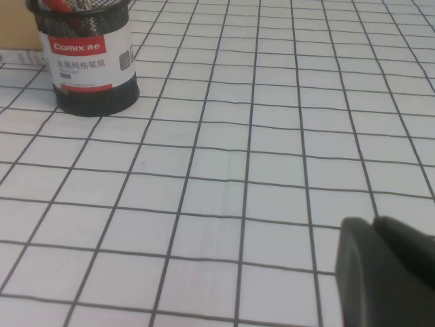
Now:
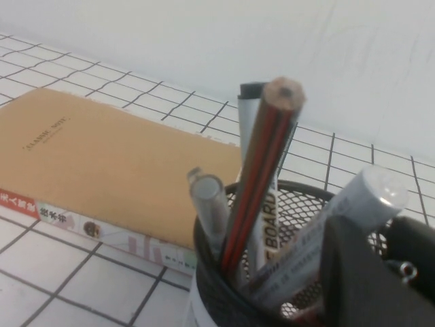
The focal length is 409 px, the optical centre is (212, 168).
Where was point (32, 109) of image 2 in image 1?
out of view
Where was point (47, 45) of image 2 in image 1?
out of view
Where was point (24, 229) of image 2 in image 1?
out of view
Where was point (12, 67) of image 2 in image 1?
out of view
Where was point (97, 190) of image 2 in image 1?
out of view
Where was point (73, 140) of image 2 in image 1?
out of view
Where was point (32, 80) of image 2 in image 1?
out of view
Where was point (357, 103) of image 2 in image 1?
out of view
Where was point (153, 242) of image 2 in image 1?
[31, 51]
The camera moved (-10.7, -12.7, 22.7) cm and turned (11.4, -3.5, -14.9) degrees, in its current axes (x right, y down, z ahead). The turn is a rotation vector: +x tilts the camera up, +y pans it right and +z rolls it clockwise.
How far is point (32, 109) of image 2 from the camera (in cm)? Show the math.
In image 1: out of view, so can't triangulate
Depth ≈ 37.2 cm
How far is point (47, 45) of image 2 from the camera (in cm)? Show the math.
In image 1: out of view, so can't triangulate
Depth ≈ 61.5 cm
